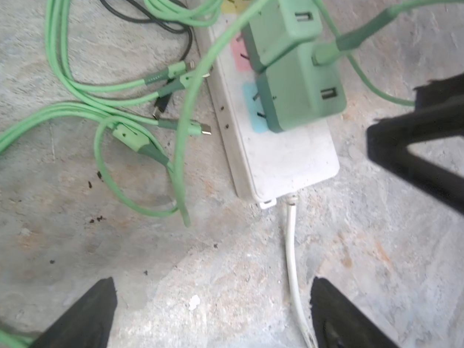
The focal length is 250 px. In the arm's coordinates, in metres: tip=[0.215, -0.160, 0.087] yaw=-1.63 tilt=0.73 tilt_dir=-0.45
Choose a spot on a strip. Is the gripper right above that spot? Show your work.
Strip: pixel (285, 151)
Where the gripper would land: (172, 252)
Offset right in the picture ≈ 0.076 m
Offset up in the picture ≈ 0.065 m
Picture right, in the arm's axes = (cos(yaw), sin(yaw)) = (cos(-1.63), sin(-1.63)) = (-0.059, -0.998)
Picture up, in the arm's axes = (-sin(yaw), cos(yaw)) = (0.998, -0.059)
Move = offset right * picture right + offset up * picture up = 0.076 * (-0.059, -0.998) + 0.065 * (0.998, -0.059) = (0.060, -0.080) m
New position = tip + move = (0.215, -0.160) + (0.060, -0.080) = (0.275, -0.240) m
Distance to move = sqrt(0.060^2 + (-0.080)^2) = 0.100 m
Lined up (within 0.02 m)? 0.100 >= 0.02, so no
